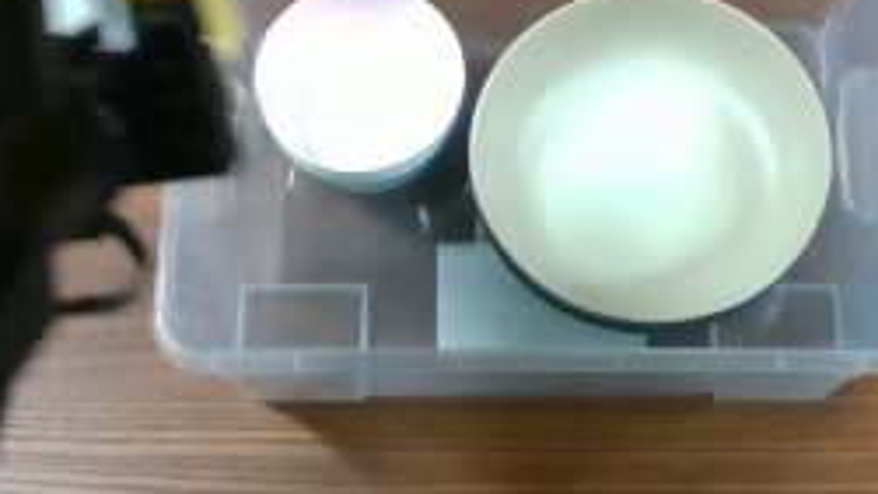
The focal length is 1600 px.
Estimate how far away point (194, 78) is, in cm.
58.9
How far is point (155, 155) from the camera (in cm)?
60.8
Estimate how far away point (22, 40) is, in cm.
49.0
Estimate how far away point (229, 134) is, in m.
0.601
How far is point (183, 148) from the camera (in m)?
0.605
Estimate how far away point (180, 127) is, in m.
0.601
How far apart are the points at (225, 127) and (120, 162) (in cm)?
4.5
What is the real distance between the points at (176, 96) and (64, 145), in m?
0.066
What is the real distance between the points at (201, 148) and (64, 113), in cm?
6.7
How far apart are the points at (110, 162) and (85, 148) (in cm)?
1.5
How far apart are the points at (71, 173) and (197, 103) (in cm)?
7.1
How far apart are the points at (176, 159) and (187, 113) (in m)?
0.020
